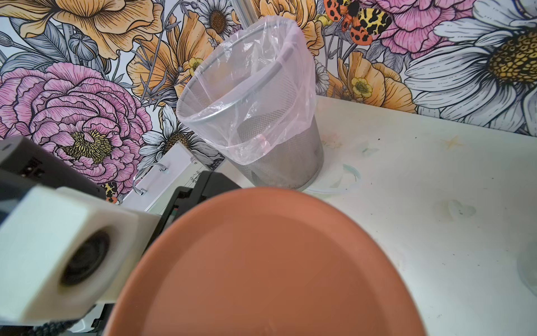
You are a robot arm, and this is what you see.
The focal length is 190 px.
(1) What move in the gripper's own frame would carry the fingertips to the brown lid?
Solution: 0.6 in to the left, then 1.3 in up, then 0.9 in back
